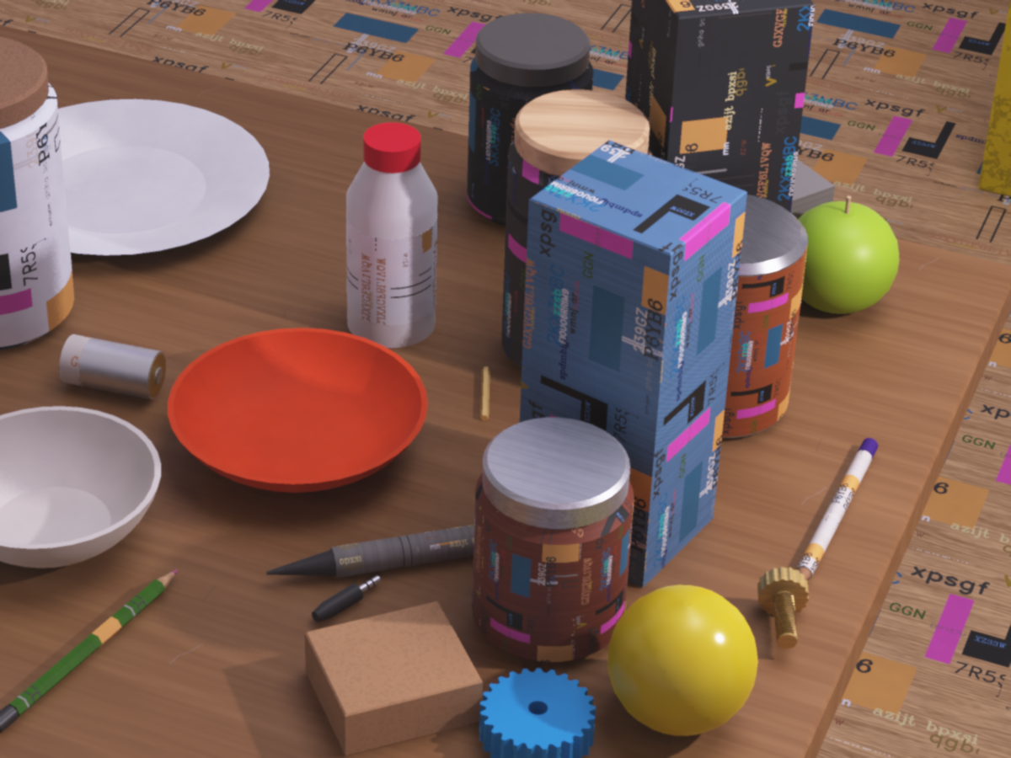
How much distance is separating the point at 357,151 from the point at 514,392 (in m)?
0.261

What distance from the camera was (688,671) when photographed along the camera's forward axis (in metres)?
1.071

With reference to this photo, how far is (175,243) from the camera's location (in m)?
1.397

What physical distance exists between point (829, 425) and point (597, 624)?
0.227 meters

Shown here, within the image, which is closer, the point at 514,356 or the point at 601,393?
the point at 601,393

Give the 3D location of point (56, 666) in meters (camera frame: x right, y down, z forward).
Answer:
(-0.204, 0.131, 1.127)

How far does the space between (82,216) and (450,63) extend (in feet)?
6.983

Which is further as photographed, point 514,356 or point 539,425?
point 514,356

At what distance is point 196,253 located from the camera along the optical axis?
1.416 metres

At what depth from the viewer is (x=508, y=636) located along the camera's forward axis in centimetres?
113.9

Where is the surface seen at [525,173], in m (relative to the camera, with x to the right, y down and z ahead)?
(0.010, -0.104, 1.258)

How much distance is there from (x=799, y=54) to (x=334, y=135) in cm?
36.9

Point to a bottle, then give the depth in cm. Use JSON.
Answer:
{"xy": [392, 241], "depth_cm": 130.6}

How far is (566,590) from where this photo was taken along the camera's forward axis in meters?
1.116

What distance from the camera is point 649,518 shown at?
3.830 ft

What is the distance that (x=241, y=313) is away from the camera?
4.490 ft

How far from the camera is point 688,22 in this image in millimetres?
1230
